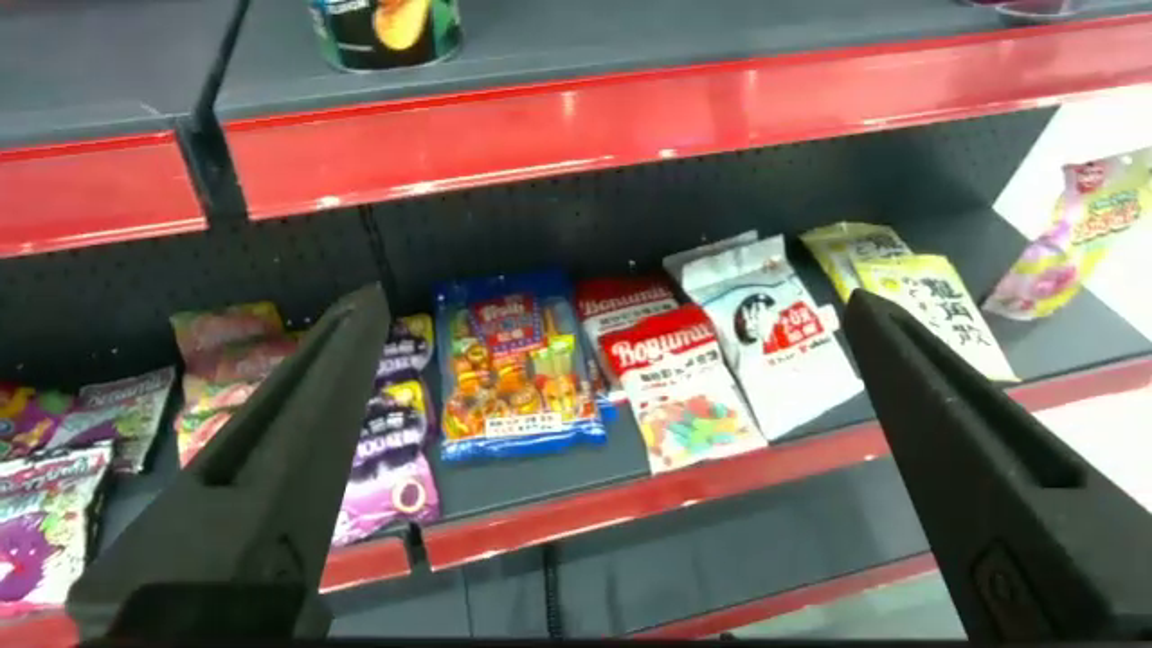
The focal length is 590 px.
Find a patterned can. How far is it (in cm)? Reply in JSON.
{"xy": [382, 35], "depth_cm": 25.0}
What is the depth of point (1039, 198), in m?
0.856
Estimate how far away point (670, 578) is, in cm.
91.6
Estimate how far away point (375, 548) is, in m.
0.533
